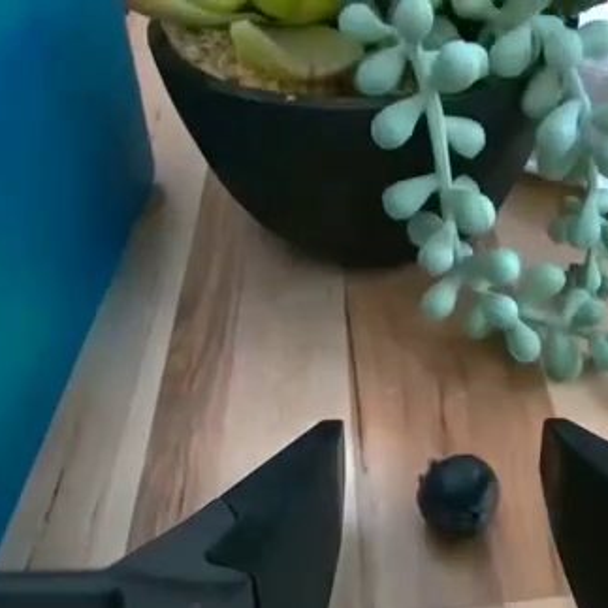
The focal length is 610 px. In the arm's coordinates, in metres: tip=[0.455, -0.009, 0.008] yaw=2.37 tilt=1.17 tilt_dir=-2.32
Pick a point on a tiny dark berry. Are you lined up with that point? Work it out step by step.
Tiny dark berry: pixel (456, 494)
Going straight down, the gripper lands at: (453, 455)
Error right in the image ≈ 0.001 m
Error up in the image ≈ -0.008 m
Image right, in the arm's axes = (cos(yaw), sin(yaw)) = (cos(2.37), sin(2.37)) = (-0.717, 0.697)
Image up, in the arm's axes = (-sin(yaw), cos(yaw)) = (-0.697, -0.717)
Move = error right × image right + error up × image up = 0.001 × (-0.717, 0.697) + (-0.008) × (-0.697, -0.717) = (0.005, 0.006) m
New position = tip + move = (0.455, -0.009) + (0.005, 0.006) = (0.460, -0.003) m
Length of the move = √(0.005² + 0.006²) = 0.008 m
Lined up (within 0.02 m)? 0.008 < 0.02, so yes
